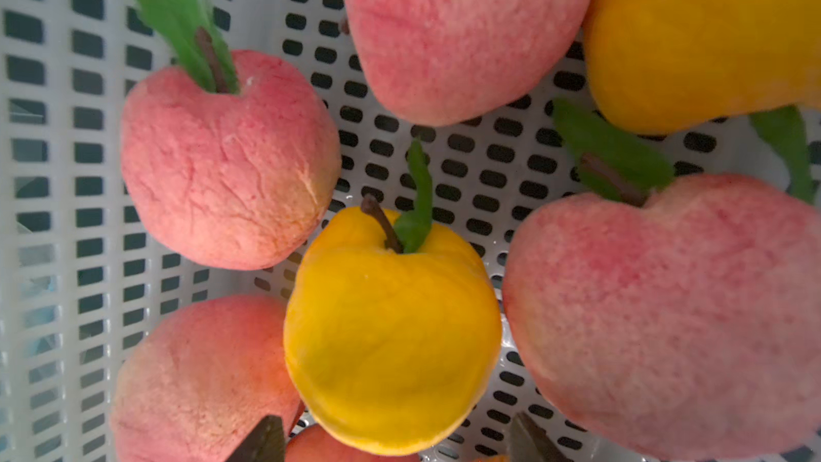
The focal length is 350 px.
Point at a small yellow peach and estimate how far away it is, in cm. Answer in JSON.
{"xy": [391, 332], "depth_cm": 8.5}
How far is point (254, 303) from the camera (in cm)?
14.2
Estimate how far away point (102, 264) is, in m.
0.127
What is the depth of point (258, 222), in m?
0.104
